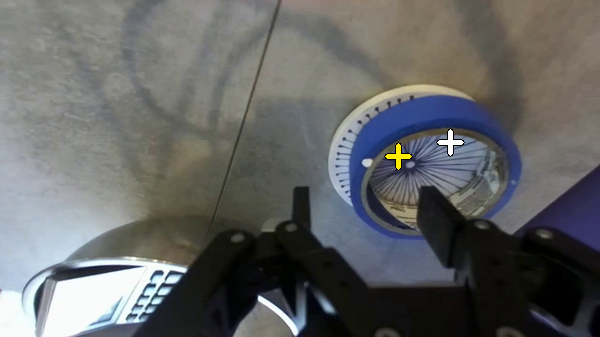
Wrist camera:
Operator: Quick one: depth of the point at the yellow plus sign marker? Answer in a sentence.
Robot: From the lens, the point at the yellow plus sign marker is about 21.8 centimetres away.
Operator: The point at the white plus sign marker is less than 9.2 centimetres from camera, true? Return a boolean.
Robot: False
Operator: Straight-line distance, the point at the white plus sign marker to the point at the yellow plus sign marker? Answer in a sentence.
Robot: A string stretched from the point at the white plus sign marker to the point at the yellow plus sign marker would measure 3.1 centimetres.
